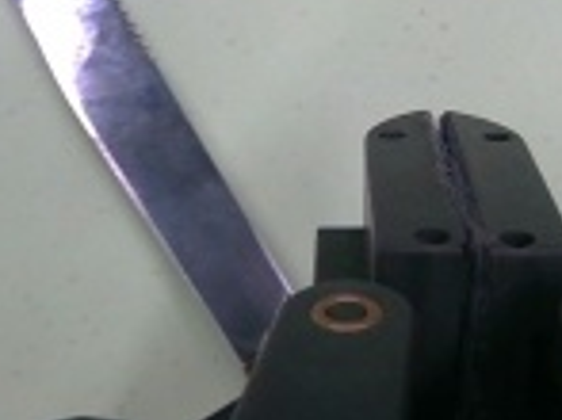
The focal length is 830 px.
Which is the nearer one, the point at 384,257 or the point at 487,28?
the point at 384,257

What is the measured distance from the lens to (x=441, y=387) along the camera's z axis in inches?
3.16

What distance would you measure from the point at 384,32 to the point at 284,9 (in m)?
0.02

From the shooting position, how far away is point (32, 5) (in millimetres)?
149

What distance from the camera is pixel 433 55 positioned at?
0.15m

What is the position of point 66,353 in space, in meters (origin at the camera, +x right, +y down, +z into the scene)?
(-0.034, 0.023, 0.137)

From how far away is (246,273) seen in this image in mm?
142

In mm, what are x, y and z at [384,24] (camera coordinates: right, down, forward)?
(20, -34, 153)

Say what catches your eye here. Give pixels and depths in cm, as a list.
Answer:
- blade (112, 105): 14.7 cm

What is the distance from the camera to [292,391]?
2.54 inches

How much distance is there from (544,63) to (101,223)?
0.09 metres

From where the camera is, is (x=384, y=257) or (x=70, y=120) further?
(x=70, y=120)

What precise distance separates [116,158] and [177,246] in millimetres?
18

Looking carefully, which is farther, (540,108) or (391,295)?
(540,108)

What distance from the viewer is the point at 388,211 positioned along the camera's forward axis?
0.274 ft

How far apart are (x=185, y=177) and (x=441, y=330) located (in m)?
0.07

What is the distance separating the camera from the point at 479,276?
3.03 inches

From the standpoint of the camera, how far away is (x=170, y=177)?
145 mm
